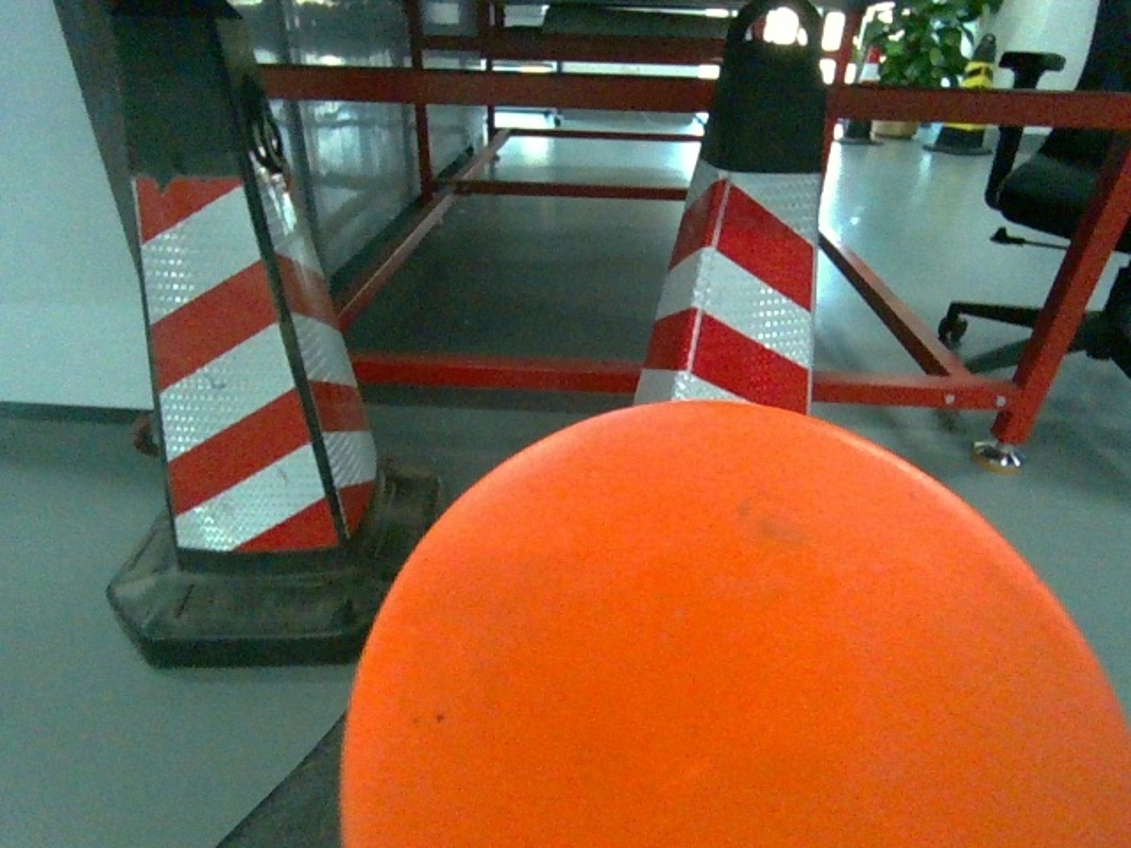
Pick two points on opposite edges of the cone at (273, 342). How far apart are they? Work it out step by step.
True span ≈ 56.5 cm
Edges: (271, 662), (276, 127)
Span in pixels = √((276 − 271)² + (662 − 127)²) = 535 px
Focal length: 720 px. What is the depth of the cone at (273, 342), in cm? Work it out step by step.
Distance = focal length × true span ÷ span in pixels = 720 × 56.5 ÷ 535 = 76.0 cm
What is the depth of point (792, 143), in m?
0.679
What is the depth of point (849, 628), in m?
0.069
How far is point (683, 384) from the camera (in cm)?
76.6
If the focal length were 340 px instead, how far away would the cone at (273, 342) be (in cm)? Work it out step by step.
Distance = focal length × true span ÷ span in pixels = 340 × 56.5 ÷ 535 = 35.9 cm
